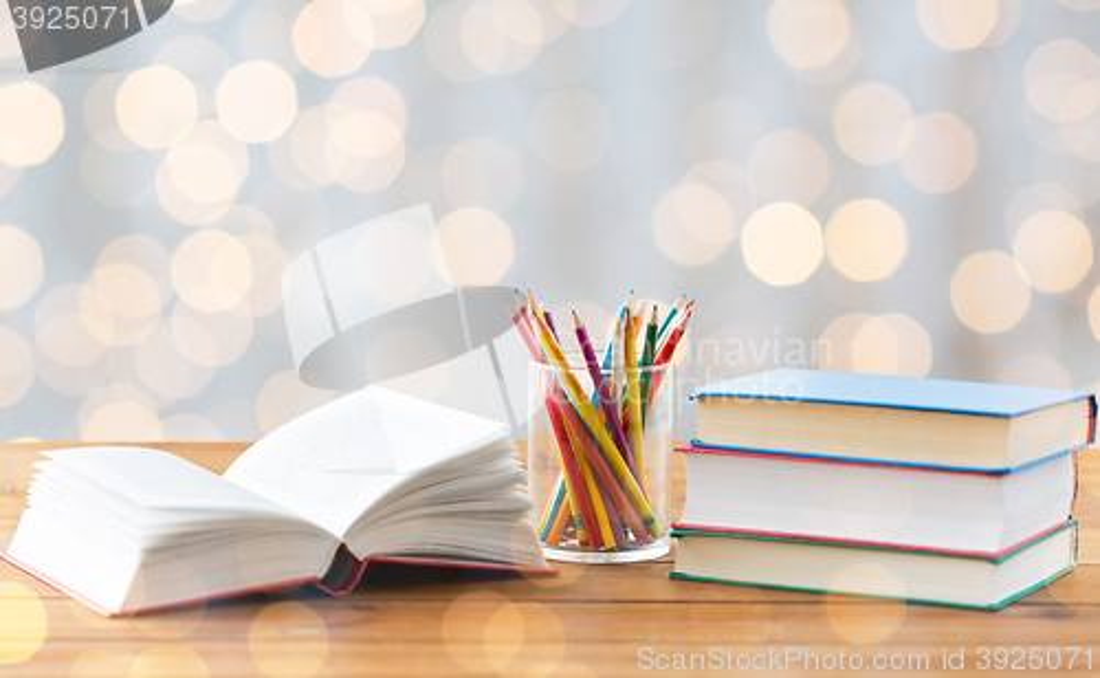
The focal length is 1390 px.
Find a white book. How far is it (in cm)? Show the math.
Pixel: (876, 500)
Opposite edges: (687, 491), (1070, 509)
Size in the image = √((1070 − 687)² + (509 − 491)²) = 383 px
Physical size ≈ 19.1 cm
Distance from the camera = focal length × physical size ÷ size in the image = 1390 × 19.1 ÷ 383 = 69.3 cm
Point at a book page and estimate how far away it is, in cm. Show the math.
Pixel: (355, 454)
Opposite edges: (227, 478), (500, 423)
Size in the image = √((500 − 227)² + (478 − 423)²) = 278 px
Physical size ≈ 15.4 cm
Distance from the camera = focal length × physical size ÷ size in the image = 1390 × 15.4 ÷ 278 = 77.0 cm
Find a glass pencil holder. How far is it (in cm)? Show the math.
Pixel: (601, 461)
Opposite edges: (579, 355), (608, 562)
Size in the image = √((608 − 579)² + (562 − 355)²) = 209 px
Physical size ≈ 11.3 cm
Distance from the camera = focal length × physical size ÷ size in the image = 1390 × 11.3 ÷ 209 = 75.2 cm
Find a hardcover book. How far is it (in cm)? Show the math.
Pixel: (876, 566)
Opposite edges: (678, 558), (1065, 571)
Size in the image = √((1065 − 678)² + (571 − 558)²) = 387 px
Physical size ≈ 19.4 cm
Distance from the camera = focal length × physical size ÷ size in the image = 1390 × 19.4 ÷ 387 = 69.7 cm
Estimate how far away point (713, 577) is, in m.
0.72
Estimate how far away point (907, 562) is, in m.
0.68
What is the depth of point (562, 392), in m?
0.75
